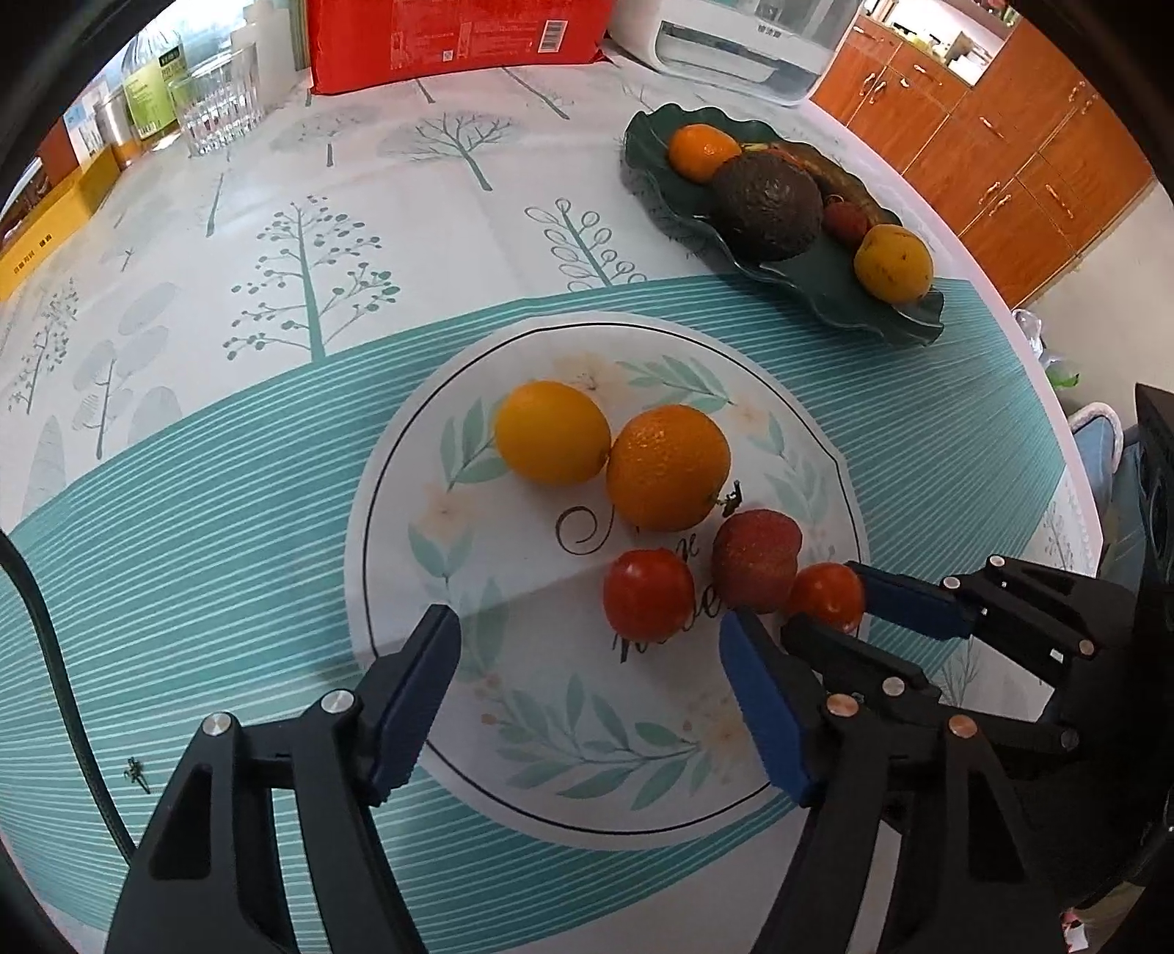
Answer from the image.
How far away does the lemon sit from the point where this was shot? 0.130 meters
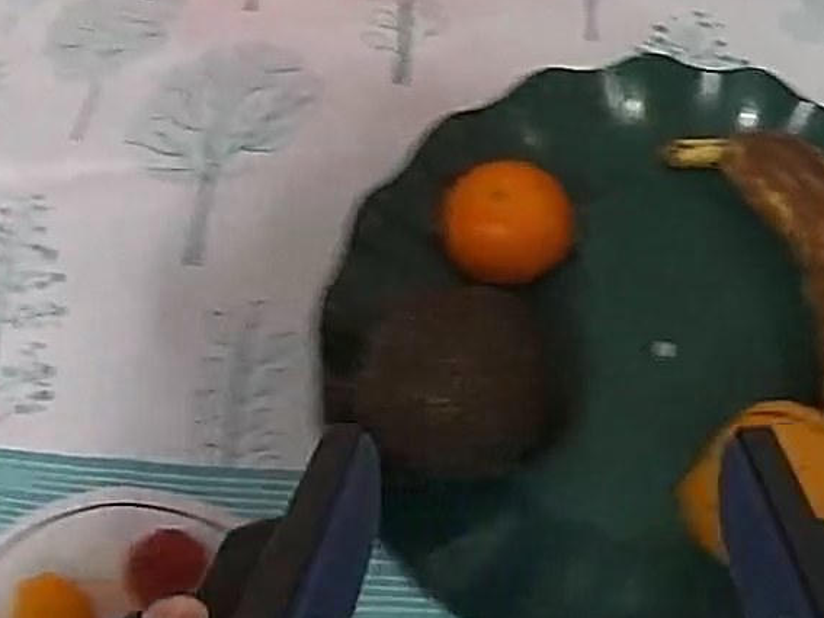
How far away does the dark rough-skinned round fruit sit from the point where this was shot? 0.263 meters
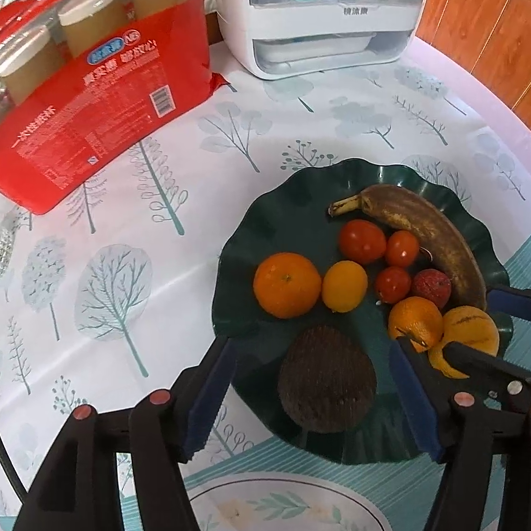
How far away does the small yellow citrus sit from the point where this was shot? 0.194 meters
